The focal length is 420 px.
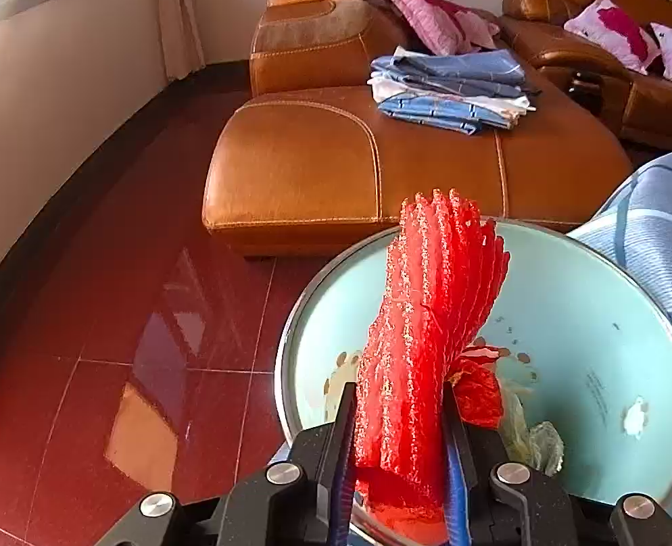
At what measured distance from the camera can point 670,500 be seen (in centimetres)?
11.4

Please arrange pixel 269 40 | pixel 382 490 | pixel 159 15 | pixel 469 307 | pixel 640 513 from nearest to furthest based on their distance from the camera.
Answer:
pixel 640 513
pixel 382 490
pixel 469 307
pixel 269 40
pixel 159 15

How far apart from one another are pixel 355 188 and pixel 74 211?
51.26 inches

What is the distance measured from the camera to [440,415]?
0.315 ft

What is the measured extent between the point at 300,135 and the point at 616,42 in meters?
1.78

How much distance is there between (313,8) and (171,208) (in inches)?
31.79

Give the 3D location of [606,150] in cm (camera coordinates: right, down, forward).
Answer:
(61.3, -29.6, 78.9)

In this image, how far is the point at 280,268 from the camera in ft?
3.60

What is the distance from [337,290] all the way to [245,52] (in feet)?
8.55

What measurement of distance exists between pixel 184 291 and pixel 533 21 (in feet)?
6.88

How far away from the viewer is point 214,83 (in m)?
2.35

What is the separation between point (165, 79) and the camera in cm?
216.7

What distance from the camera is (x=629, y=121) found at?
149.2cm

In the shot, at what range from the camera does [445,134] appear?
2.719ft

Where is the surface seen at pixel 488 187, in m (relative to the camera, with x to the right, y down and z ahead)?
(0.294, -0.171, 0.769)

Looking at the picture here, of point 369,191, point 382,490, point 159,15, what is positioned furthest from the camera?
point 159,15

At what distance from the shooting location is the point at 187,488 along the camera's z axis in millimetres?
691

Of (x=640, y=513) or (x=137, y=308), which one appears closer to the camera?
(x=640, y=513)

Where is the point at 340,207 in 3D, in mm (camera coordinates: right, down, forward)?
(7, -125, 792)

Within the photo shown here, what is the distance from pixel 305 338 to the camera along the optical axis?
20.6 cm

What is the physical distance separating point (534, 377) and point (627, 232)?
5.59 inches

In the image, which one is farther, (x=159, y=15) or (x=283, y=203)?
(x=159, y=15)
